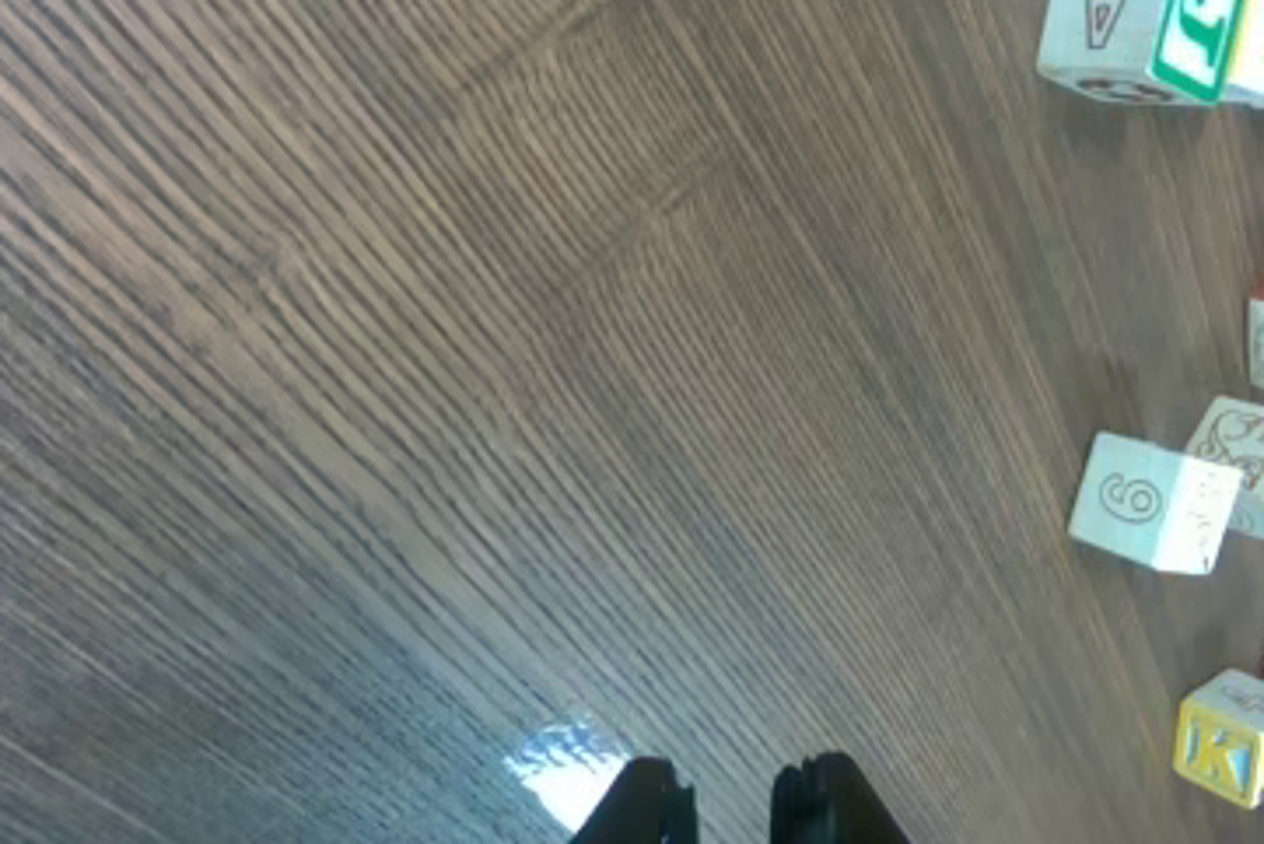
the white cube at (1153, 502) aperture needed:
3.7 centimeters
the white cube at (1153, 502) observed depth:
29.2 centimeters
